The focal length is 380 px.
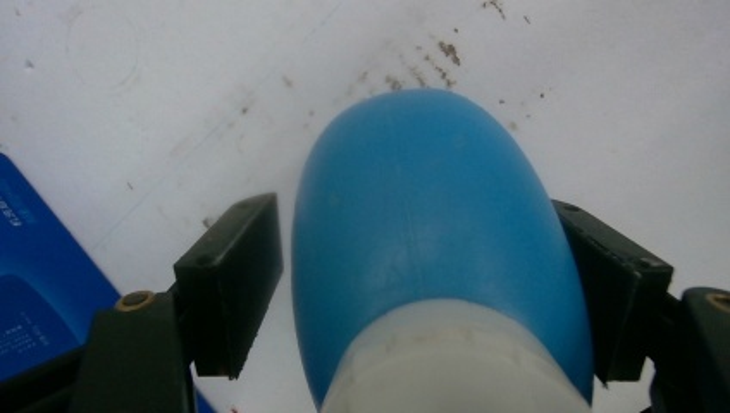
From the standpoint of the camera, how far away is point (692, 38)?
19.4 cm

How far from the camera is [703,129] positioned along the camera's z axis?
0.20 m

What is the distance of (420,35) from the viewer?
0.21 m

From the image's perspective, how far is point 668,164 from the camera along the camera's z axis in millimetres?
203

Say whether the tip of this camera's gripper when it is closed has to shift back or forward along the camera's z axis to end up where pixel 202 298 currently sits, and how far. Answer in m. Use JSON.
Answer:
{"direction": "back", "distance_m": 0.042}

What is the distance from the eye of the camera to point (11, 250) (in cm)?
21.4

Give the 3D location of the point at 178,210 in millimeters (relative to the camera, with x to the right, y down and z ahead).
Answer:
(-121, 3, 242)

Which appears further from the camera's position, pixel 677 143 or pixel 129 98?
pixel 129 98

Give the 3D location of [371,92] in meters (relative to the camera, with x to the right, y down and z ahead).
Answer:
(0.003, -0.067, 0.217)

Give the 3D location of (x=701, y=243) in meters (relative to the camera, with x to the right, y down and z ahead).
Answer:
(0.187, 0.020, 0.207)

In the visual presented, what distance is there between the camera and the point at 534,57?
0.670 ft

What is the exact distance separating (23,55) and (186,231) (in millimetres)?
155

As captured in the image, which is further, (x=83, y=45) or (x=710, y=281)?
(x=83, y=45)

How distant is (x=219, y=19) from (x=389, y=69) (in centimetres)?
10.7

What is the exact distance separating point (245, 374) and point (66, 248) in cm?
14.4

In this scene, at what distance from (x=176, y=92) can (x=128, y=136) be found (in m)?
0.04

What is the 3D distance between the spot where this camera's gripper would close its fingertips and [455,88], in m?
0.13

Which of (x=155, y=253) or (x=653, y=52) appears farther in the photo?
(x=155, y=253)

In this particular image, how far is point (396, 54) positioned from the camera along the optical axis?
213 millimetres

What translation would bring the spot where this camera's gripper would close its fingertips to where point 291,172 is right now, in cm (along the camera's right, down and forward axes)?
(-5.5, -2.8, 11.6)

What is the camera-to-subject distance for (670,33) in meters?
0.20

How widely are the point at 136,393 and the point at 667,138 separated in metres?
0.26

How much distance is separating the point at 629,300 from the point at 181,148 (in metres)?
0.24

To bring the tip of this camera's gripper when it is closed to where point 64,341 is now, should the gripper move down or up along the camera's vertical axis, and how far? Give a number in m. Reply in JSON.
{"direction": "down", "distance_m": 0.068}

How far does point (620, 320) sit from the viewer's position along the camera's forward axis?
0.07 meters
